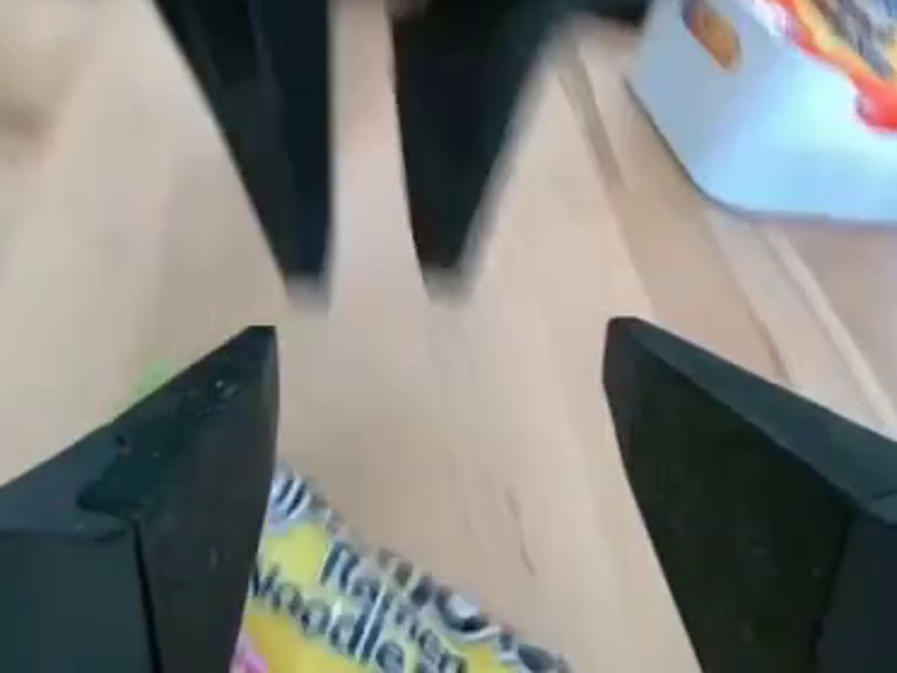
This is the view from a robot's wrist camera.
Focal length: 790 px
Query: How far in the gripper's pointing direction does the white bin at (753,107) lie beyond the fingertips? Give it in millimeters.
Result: 253 mm along the approach axis.
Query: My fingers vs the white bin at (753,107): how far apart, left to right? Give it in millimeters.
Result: Something like 164 mm right.
